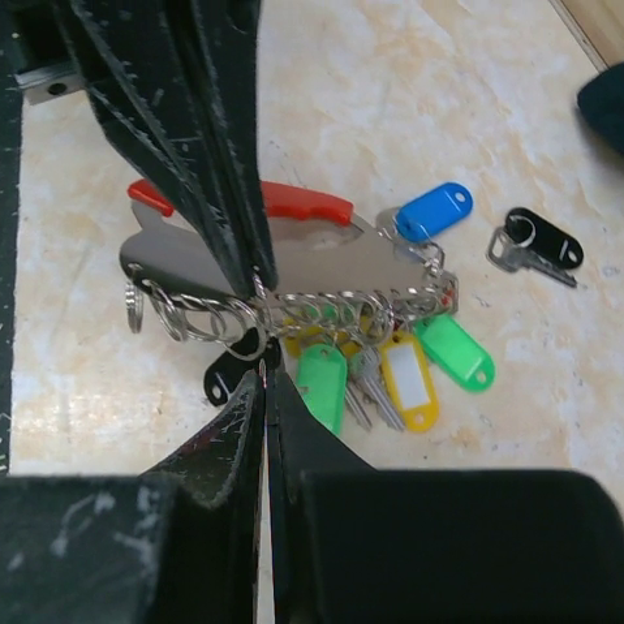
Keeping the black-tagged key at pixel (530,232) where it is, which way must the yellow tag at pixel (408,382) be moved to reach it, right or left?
Right.
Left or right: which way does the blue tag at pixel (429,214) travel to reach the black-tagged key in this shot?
Right.
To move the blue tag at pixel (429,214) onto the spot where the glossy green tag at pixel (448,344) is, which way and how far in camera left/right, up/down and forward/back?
Right: 0.6 centimeters, then down: 6.7 centimeters, then back: 1.3 centimeters.
